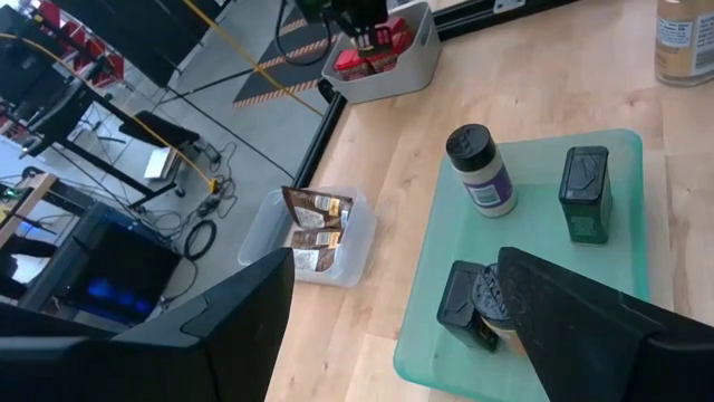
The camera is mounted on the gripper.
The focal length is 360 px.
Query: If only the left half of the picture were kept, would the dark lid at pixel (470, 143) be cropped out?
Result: yes
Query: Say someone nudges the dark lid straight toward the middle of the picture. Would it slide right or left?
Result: left
